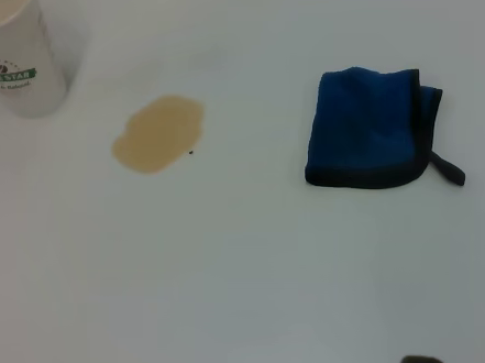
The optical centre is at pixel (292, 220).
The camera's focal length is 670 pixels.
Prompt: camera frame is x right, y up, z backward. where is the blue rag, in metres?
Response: (0.074, 0.091, -0.595)

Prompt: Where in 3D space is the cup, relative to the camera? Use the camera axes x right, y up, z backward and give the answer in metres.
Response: (-0.238, 0.143, -0.563)

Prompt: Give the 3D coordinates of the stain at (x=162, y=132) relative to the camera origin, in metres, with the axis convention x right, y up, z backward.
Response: (-0.120, 0.081, -0.622)

